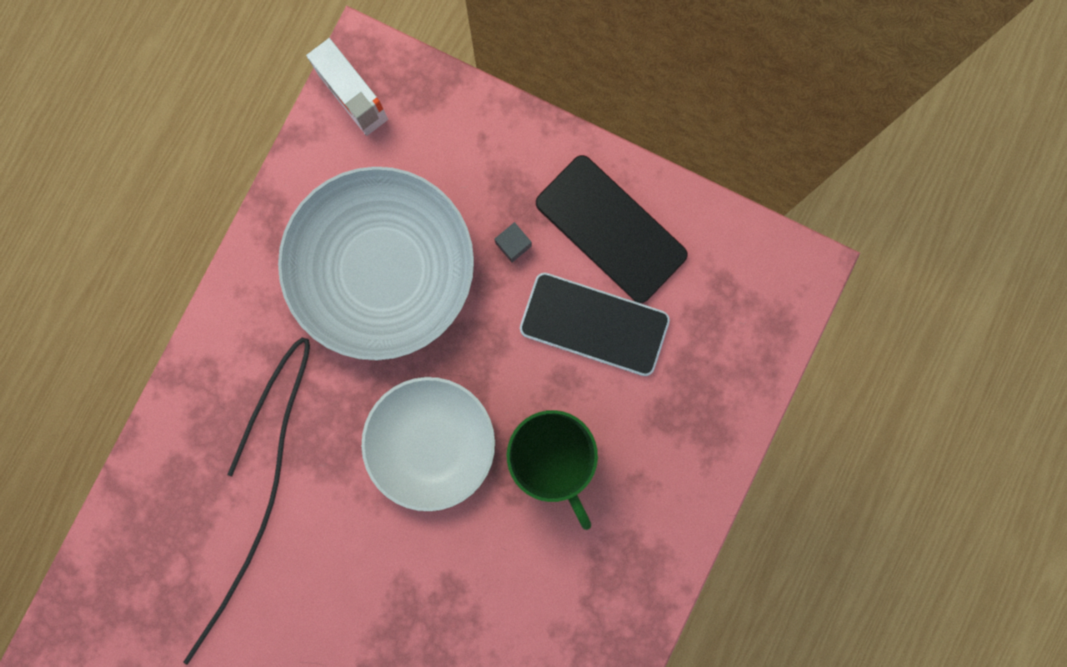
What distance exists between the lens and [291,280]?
1.039 meters

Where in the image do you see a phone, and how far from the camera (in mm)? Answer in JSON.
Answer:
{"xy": [611, 228], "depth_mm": 1071}

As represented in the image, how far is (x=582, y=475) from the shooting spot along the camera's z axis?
1052mm

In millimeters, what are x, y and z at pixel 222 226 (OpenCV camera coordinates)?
(-575, -198, 1949)

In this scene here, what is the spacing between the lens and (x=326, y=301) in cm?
106.0

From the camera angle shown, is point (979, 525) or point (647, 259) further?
point (979, 525)

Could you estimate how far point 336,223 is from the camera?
1.067 metres

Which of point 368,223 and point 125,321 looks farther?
point 125,321

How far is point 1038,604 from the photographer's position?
1.884 m

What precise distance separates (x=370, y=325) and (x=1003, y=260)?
136.1 centimetres

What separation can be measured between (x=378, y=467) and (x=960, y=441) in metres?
1.276

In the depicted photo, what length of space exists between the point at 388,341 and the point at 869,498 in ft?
3.851

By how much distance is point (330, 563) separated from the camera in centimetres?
104.8

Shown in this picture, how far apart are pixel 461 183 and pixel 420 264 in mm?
95

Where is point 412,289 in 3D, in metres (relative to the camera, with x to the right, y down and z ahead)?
(-0.123, -0.044, 1.069)

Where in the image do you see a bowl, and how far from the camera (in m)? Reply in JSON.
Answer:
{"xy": [428, 443], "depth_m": 1.055}

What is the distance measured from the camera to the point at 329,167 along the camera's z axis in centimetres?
108.5

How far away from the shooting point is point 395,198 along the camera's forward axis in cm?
106.4

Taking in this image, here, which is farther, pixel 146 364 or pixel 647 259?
pixel 146 364
